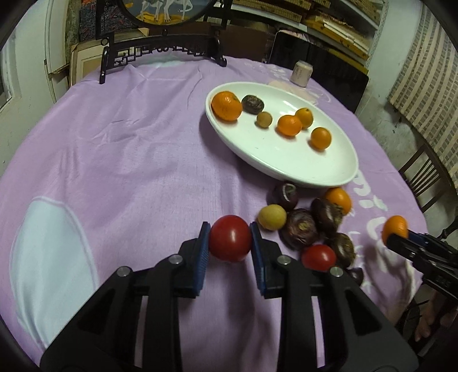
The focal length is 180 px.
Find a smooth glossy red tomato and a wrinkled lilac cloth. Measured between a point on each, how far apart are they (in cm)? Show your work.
Smooth glossy red tomato: at (229, 243), depth: about 10.1 cm
Wrinkled lilac cloth: at (129, 151), depth: about 17.9 cm
Difference across the image: about 13.6 cm
Depth difference = 17.9 - 10.1 = 7.8 cm
Straight-line distance = sqrt(difference across the image^2 + depth difference^2) = sqrt(13.6^2 + 7.8^2) = 15.7 cm
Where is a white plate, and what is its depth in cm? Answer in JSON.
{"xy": [285, 159], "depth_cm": 22.2}
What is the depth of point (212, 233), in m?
0.108
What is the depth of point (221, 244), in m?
0.102
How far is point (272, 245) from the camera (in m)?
0.090
